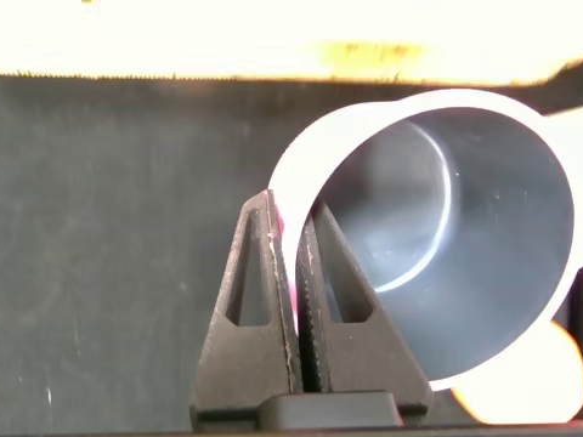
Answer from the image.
> depth from camera for the spot at pixel (43, 403)
Give it in meters. Number only.
0.214
> Say the depth of the spot at pixel (290, 100). Give it in meters. Number only.
0.258
> Tell me the distance between the camera and the spot at pixel (184, 373). Give it in meters. Number only.
0.234
